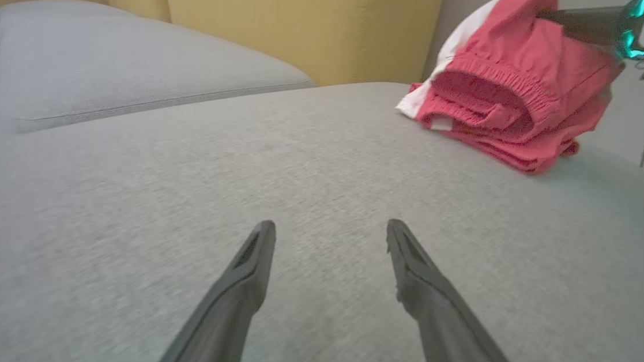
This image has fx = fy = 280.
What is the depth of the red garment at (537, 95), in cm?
26.3
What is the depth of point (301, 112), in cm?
28.9
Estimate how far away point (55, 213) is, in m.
0.13
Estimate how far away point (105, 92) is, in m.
0.40
